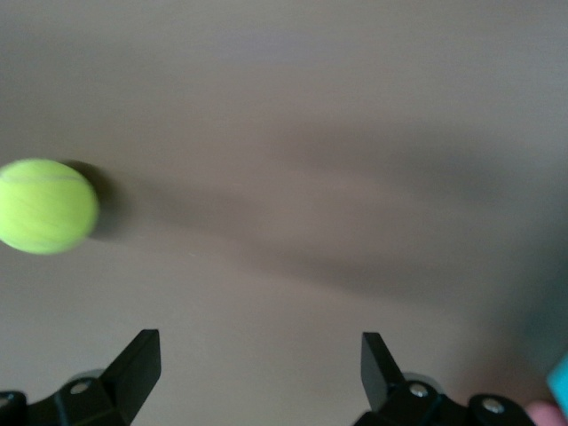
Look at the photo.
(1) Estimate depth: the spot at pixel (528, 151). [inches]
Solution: 9.0 inches
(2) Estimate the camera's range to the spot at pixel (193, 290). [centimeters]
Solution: 30.5 centimeters
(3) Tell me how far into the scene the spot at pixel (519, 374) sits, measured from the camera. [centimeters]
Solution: 31.0 centimeters
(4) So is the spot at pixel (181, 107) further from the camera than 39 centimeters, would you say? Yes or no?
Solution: No
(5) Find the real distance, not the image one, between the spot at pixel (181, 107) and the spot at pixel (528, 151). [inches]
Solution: 9.4 inches
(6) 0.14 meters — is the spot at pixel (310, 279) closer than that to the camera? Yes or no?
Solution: No
